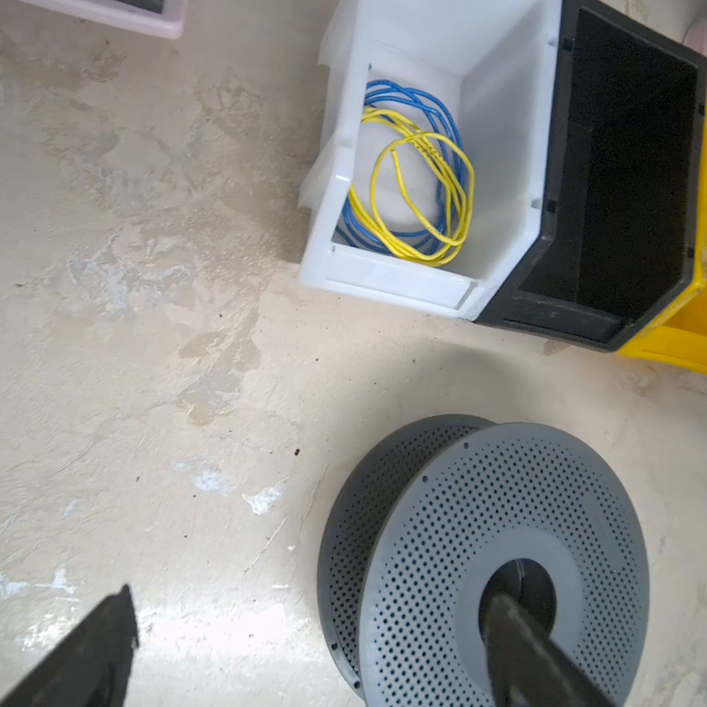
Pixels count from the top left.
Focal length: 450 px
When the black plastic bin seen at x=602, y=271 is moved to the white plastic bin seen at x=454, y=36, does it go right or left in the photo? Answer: left
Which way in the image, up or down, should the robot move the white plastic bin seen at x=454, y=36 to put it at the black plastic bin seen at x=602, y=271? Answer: down
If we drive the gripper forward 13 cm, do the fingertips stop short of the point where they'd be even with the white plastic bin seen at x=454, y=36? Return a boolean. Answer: True
